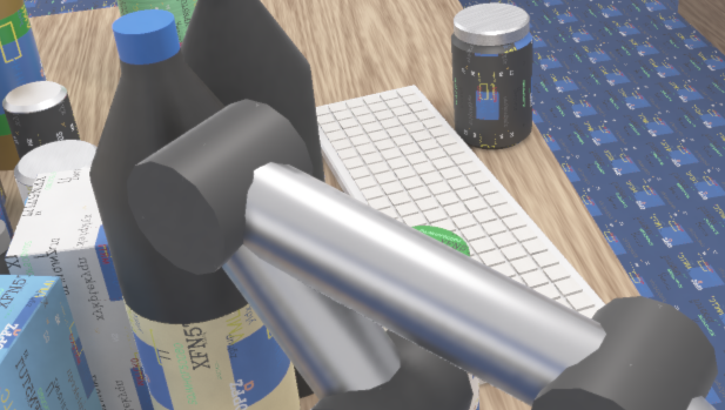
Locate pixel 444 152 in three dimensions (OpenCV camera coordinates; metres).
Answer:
(0.079, -0.051, 0.929)

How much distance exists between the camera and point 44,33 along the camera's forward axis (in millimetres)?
1295

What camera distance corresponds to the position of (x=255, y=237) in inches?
16.27

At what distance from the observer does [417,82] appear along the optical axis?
3.561 feet

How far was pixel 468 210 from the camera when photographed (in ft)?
2.767

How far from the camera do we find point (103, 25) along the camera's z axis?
1.302 meters

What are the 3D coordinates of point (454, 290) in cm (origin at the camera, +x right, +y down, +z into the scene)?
(3.7, 3.4, 39.0)

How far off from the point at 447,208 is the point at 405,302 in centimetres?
45.6

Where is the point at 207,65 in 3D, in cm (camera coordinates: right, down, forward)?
(-8.9, -8.1, 56.4)

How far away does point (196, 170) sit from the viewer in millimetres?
402

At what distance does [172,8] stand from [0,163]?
0.233m

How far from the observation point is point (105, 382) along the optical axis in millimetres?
639

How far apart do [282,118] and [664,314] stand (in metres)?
0.184

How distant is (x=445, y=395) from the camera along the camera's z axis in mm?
442

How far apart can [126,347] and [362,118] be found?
43.5 centimetres

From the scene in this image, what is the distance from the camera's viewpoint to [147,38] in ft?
1.540
